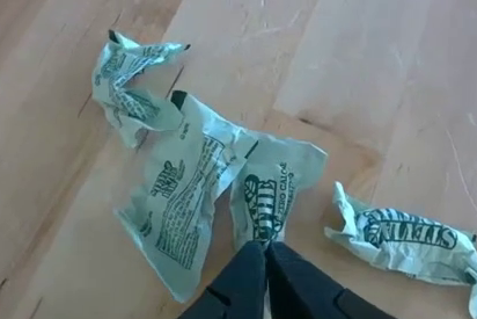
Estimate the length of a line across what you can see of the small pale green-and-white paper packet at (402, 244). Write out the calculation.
Real span ≈ 1.8 cm
Opposite edges: (392, 269), (414, 216)
Span in the image = √((414 - 392)² + (269 - 216)²) = 57 px
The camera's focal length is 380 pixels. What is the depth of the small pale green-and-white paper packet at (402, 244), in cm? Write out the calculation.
Depth = focal length · real span / span in the image = 380 · 1.8 / 57 = 12.0 cm
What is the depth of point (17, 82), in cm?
12.6
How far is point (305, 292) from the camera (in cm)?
7.6
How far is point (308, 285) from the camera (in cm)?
7.9
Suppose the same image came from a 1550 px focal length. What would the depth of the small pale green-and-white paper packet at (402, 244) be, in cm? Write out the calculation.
Depth = focal length · real span / span in the image = 1550 · 1.8 / 57 = 48.9 cm
